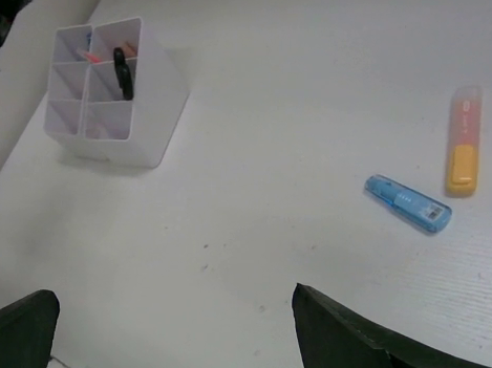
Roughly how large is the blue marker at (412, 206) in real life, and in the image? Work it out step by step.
Actual size ≈ 8.6 cm
Endpoints: (365, 183), (447, 224)
Size in the image = √((447 - 365)² + (224 - 183)²) = 92 px
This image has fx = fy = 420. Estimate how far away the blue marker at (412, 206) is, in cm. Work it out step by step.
Distance from the camera = focal length · actual size / size in the image = 420 · 8.6 / 92 = 39.3 cm
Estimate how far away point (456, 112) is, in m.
0.405
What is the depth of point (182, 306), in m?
0.484
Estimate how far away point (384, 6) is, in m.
0.511
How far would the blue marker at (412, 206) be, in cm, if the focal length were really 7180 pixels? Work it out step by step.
Distance from the camera = focal length · actual size / size in the image = 7180 · 8.6 / 92 = 671.2 cm
